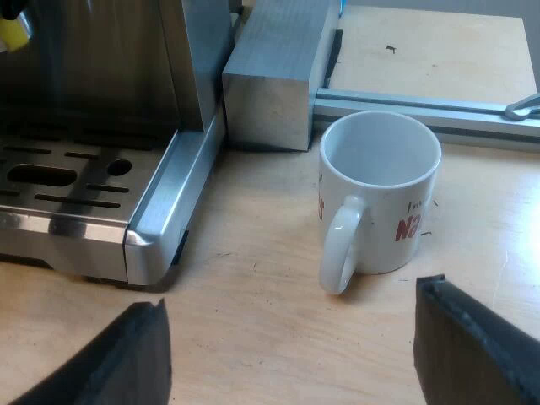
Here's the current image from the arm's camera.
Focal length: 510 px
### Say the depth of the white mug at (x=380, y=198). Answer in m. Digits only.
0.333

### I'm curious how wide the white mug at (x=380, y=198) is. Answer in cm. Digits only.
7.7

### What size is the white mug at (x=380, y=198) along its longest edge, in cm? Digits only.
12.1

